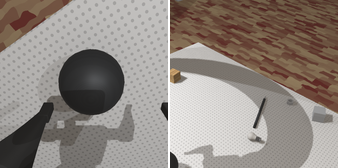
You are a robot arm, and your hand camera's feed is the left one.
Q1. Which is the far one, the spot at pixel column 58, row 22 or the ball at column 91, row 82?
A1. The spot at pixel column 58, row 22

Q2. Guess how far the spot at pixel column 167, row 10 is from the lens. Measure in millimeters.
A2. 163mm

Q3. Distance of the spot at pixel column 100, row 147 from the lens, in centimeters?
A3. 25.9cm

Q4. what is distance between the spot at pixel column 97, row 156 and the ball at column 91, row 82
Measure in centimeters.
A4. 18.1cm

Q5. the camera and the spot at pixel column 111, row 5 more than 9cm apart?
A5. Yes

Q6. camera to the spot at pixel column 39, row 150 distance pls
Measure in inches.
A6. 10.6in

